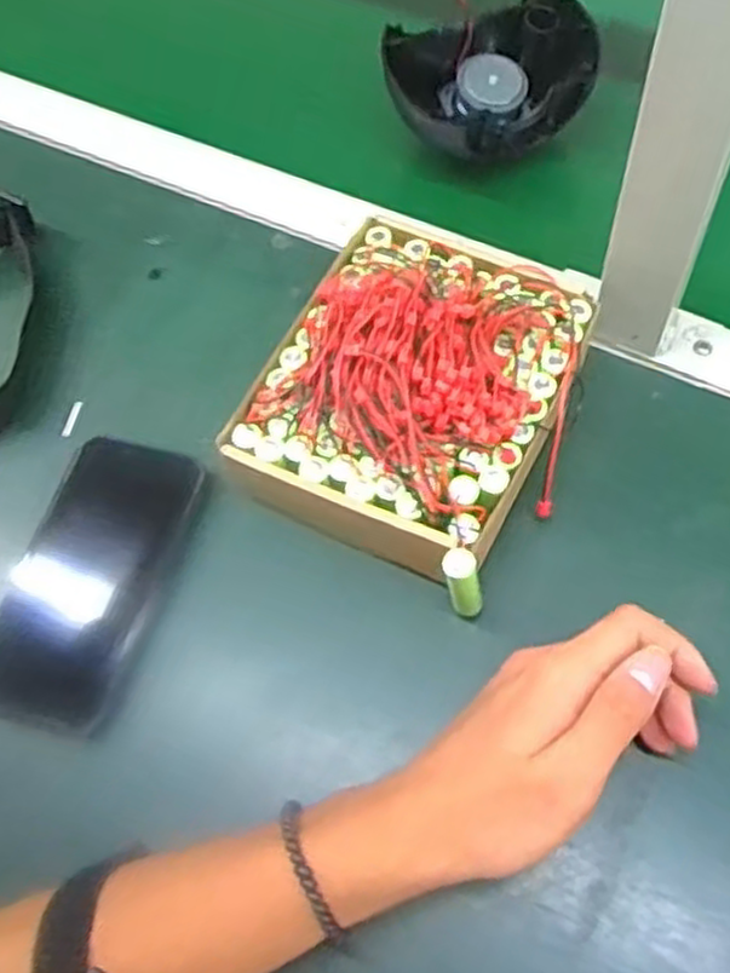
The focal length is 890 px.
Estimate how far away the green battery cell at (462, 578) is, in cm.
41.7
